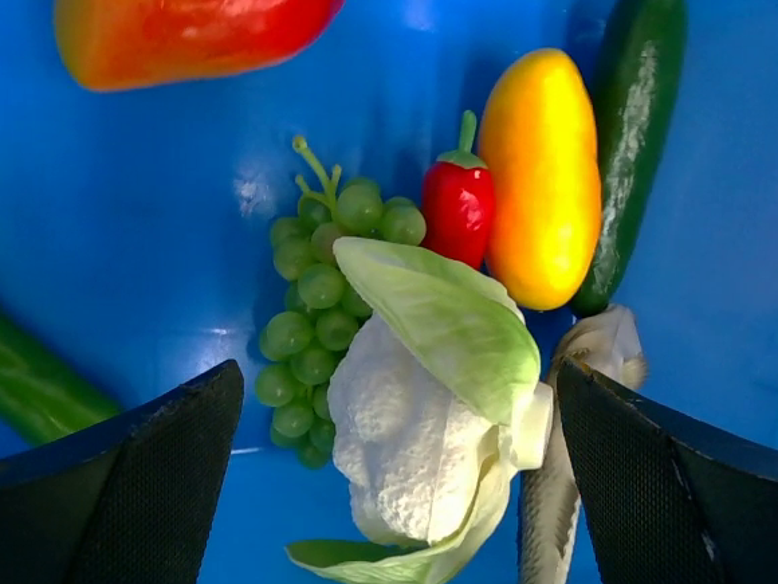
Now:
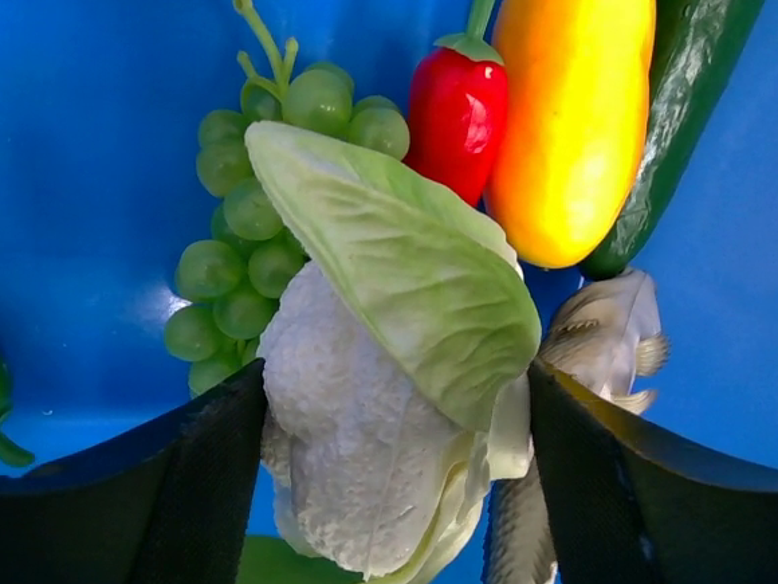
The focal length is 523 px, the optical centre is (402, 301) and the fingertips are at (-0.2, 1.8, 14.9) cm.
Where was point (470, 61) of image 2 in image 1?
[463, 169]
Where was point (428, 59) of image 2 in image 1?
[433, 170]
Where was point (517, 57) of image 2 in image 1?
[497, 160]
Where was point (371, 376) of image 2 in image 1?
[425, 393]
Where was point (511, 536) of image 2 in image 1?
[537, 518]
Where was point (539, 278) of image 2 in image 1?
[537, 319]
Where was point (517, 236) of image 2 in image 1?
[514, 289]
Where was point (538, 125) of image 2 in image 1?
[519, 205]
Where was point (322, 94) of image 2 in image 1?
[361, 202]
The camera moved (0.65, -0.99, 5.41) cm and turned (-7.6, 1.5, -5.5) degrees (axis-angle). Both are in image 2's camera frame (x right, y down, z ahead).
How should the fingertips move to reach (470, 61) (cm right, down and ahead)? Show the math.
In image 1: (463, 169)
Lens distortion: small
Without the rotation = (463, 169) rotated by (7.6, -1.5, 5.5) degrees = (468, 99)
Shift in y = 99 - 61 = 38 px
Pixels from centre = 99 - 301 = -202 px
Depth = (focal length * move down - pixels from centre * move ahead) / shift = (523 * (-0.99) - (-202) * 5.41) / 38 = (-517.77 - (-1092.82)) / 38 = 575.05 / 38 = 15.1 cm
Right of the camera = (x - centre x) * depth / focal length = (470 - 402) * 15.1 / 523 = 2.0 cm
Down from the camera = (y - centre y) * depth / focal length = (61 - 301) * 15.1 / 523 = -6.9 cm
Offset = (right, down, depth) - fingertips = (2.0, -6.9, 15.1) - (-0.2, 1.8, 14.9) = (2.2, -8.7, 0.2) cm
Between the fingers? no
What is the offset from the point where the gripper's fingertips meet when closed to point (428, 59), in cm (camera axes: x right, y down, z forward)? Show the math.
In image 1: (433, 170)
Lens distortion: small
Without the rotation = (433, 170) rotated by (7.6, -1.5, 5.5) degrees = (437, 97)
Shift in y = 97 - 59 = 38 px
Pixels from centre = 97 - 301 = -204 px
Depth = (focal length * move down - pixels from centre * move ahead) / shift = (523 * (-0.99) - (-204) * 5.41) / 38 = (-517.77 - (-1103.64)) / 38 = 585.87 / 38 = 15.4 cm
Right of the camera = (x - centre x) * depth / focal length = (428 - 402) * 15.4 / 523 = 0.8 cm
Down from the camera = (y - centre y) * depth / focal length = (59 - 301) * 15.4 / 523 = -7.1 cm
Offset = (right, down, depth) - fingertips = (0.8, -7.1, 15.4) - (-0.2, 1.8, 14.9) = (1.0, -8.9, 0.5) cm
Between the fingers? no
